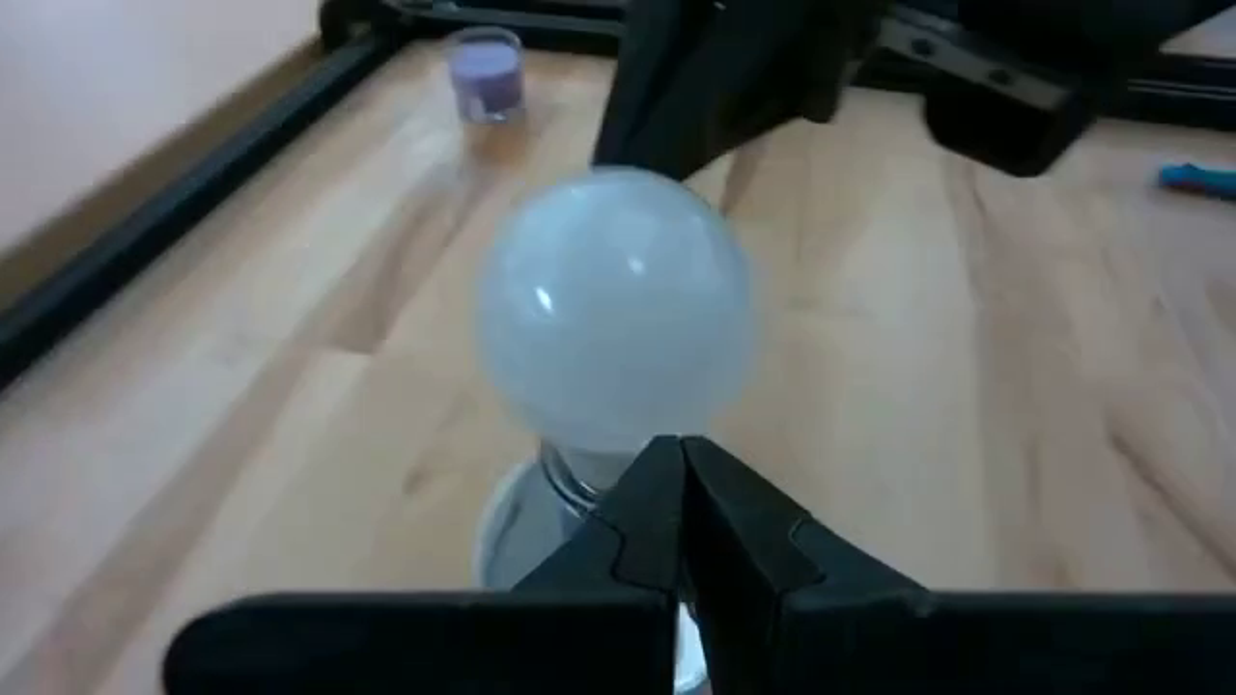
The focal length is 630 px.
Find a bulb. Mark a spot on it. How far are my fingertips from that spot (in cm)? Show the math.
Where the fingertips would meet: pixel (681, 463), depth ~ 11.0 cm
Bulb: pixel (615, 315), depth ~ 11.6 cm
Ahead = object depth - fingertip depth = 11.6 - 11.0 = 0.6 cm
Right of the fingertips ~ -1.2 cm
Down from the fingertips ~ -2.6 cm
Straight-line distance = sqrt(ahead**2 + right**2 + down**2) = sqrt(0.6**2 + (-1.2)**2 + (-2.6)**2) = 2.9 cm
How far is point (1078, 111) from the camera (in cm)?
15.5
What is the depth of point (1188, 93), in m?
0.421
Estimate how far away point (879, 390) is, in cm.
27.6
